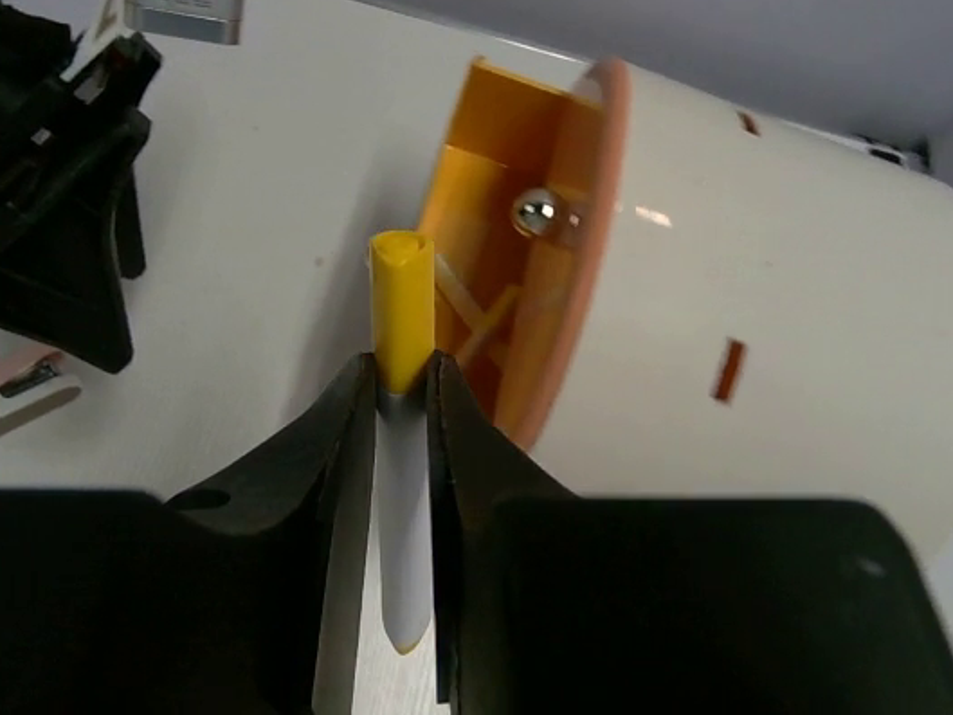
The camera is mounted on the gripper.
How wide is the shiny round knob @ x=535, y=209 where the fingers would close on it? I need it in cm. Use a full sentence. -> Measured across, the shiny round knob @ x=535, y=209 comes to 1.9 centimetres.
